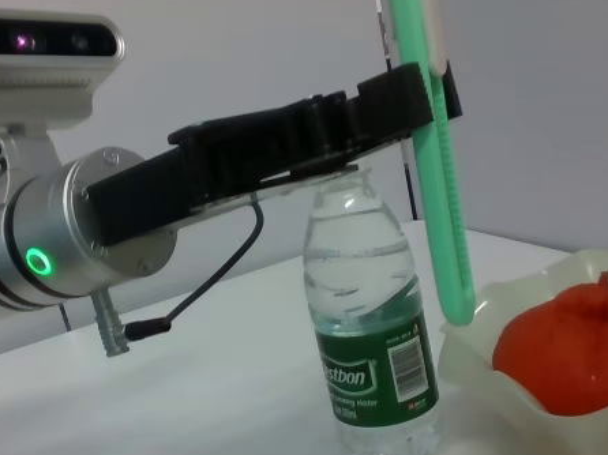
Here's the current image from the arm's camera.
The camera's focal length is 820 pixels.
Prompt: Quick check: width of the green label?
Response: 5.6 centimetres

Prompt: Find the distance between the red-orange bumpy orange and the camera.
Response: 43.0 centimetres

